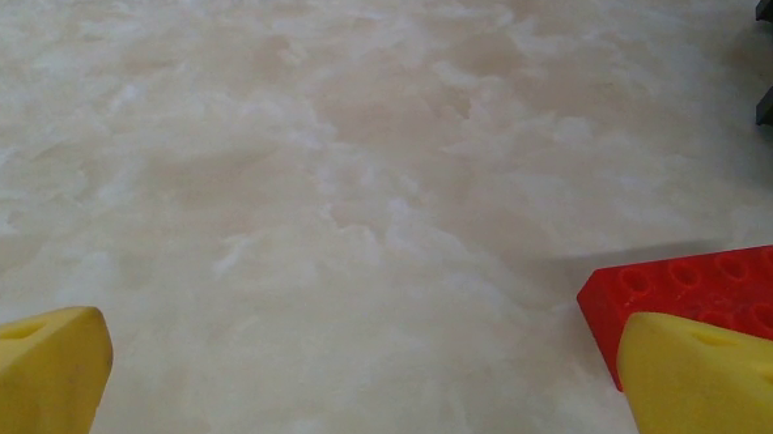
the red lego at 731,289 L-R distance from jaws ... 11.1 cm right.
the red lego at 731,289 forward distance from tips along the gripper's pointing direction ... 5.1 cm.
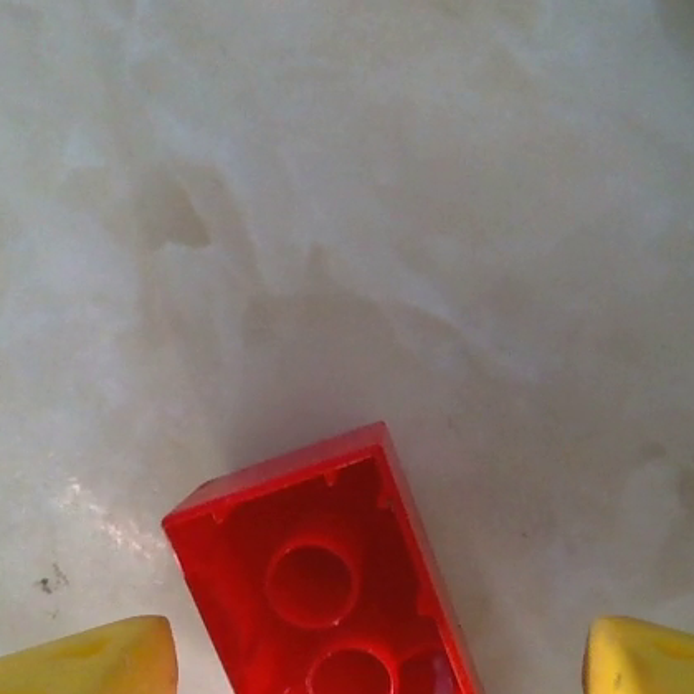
the red lego at 304,557 L-R distance from jaws ... 1.1 cm left.
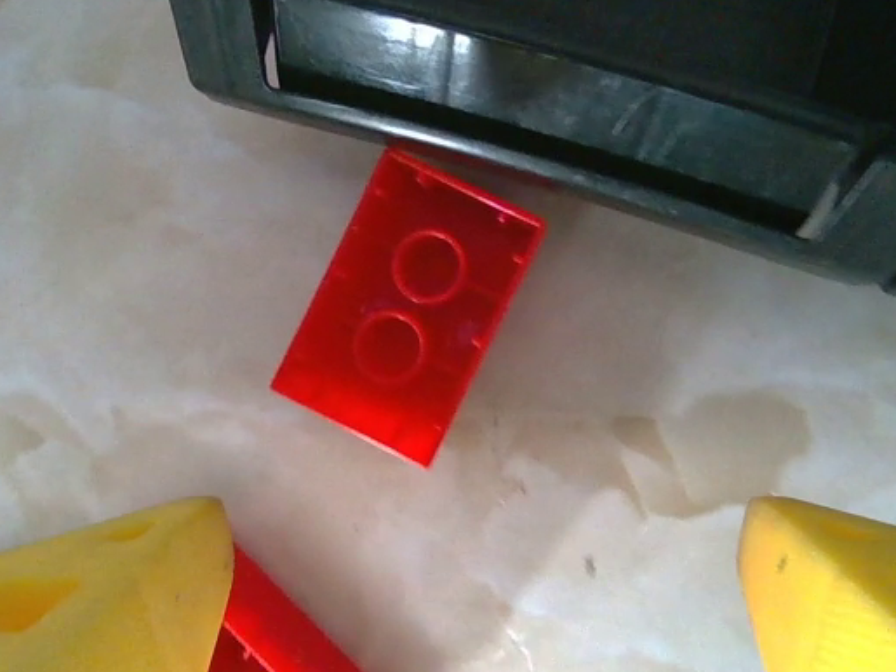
the red lego at 434,256 L-R distance from jaws ... 0.9 cm left.
